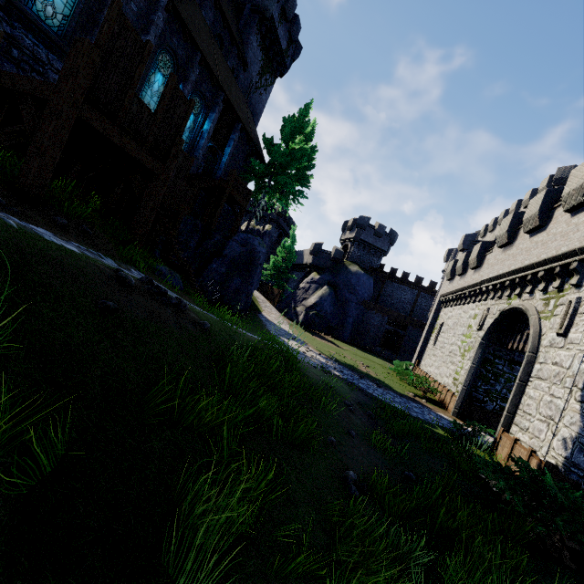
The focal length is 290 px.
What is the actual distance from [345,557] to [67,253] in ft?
16.1

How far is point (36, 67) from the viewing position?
10141 millimetres

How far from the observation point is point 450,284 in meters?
26.7

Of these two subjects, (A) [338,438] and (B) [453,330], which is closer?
(A) [338,438]

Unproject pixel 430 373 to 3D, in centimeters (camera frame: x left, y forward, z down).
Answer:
(-1141, 2409, 674)

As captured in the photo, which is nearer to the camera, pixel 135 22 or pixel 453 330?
pixel 135 22

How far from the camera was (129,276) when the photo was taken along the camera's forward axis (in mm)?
4352

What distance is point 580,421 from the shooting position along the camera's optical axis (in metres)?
8.50

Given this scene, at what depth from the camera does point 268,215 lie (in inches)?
1161

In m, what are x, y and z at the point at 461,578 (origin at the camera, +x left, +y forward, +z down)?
(-2.47, 4.25, 4.18)

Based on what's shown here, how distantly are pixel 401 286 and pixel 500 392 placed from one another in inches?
1143

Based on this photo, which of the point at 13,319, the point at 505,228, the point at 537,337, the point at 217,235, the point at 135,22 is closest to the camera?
the point at 13,319

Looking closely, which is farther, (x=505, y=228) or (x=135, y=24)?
(x=505, y=228)

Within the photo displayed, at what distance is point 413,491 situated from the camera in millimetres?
6250

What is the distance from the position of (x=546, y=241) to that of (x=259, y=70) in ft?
91.6

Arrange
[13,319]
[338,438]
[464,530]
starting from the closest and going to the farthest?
[13,319] < [464,530] < [338,438]

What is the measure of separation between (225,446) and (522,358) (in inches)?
732

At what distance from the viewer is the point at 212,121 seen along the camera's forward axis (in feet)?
63.8

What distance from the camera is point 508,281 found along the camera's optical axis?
15586 millimetres

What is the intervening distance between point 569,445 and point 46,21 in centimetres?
2229

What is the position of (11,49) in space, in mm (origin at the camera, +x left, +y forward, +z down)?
(9159, 9531, -7908)

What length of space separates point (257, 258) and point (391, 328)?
22148 mm

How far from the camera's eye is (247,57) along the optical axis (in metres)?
25.6
